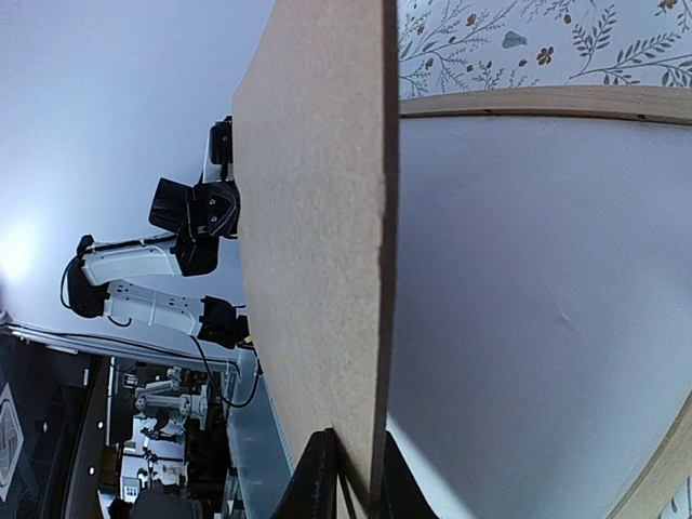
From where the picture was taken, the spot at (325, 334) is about 4 inches away.
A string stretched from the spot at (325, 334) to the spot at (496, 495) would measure 7 inches.
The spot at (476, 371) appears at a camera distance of 9 inches.
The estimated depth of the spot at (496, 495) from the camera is 7 inches.
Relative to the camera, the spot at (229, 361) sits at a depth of 39 inches.
